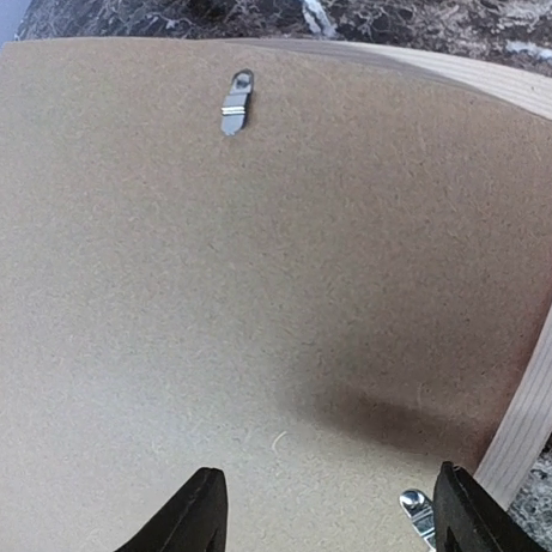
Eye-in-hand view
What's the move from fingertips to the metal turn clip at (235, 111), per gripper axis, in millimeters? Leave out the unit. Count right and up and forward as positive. -34, 83, 84
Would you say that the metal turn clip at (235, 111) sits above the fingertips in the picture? yes
